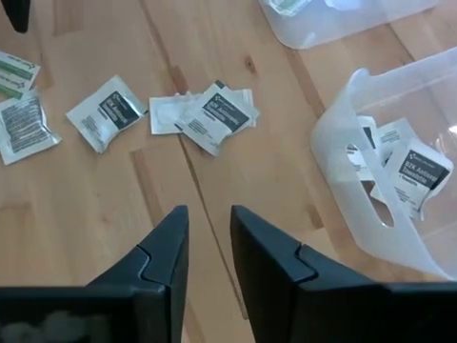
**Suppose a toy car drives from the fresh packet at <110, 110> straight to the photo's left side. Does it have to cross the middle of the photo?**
no

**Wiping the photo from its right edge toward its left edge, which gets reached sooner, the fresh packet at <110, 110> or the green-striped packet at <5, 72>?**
the fresh packet

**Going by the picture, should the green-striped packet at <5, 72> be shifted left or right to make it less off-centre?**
right

